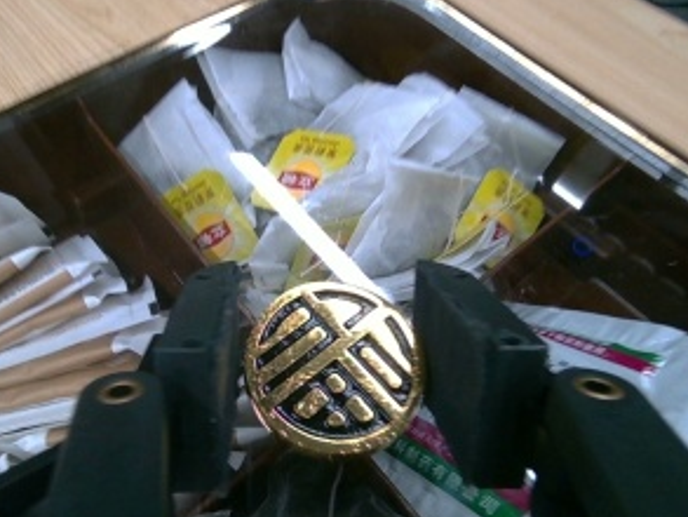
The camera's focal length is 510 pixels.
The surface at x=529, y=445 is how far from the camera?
About 3.0 in.
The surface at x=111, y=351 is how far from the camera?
About 5.0 in.
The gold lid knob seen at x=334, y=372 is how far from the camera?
About 3.2 in.
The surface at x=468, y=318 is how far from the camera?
About 3.1 in.
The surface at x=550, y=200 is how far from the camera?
About 7.5 in.
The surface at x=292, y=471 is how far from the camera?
About 4.4 in.
